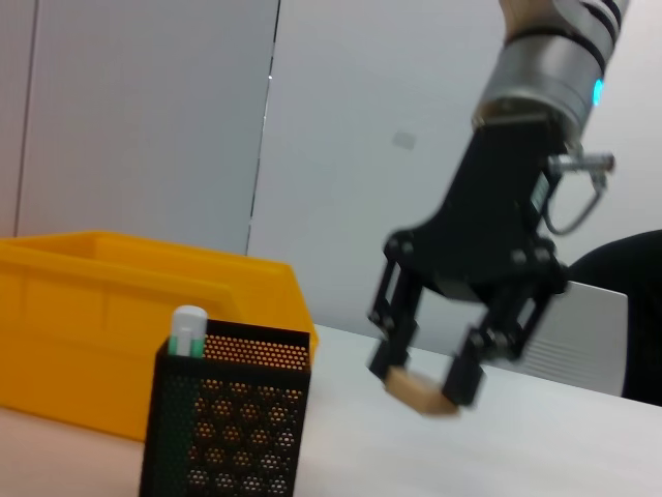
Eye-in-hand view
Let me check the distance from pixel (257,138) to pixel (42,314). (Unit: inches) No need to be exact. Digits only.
20
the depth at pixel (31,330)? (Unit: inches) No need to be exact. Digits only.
17
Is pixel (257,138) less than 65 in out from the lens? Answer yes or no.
yes
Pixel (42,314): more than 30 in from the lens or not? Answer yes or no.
no
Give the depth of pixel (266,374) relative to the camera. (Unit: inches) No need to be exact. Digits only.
11
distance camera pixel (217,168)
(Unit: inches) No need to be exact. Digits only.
31
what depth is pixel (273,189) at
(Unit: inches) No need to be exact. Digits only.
35
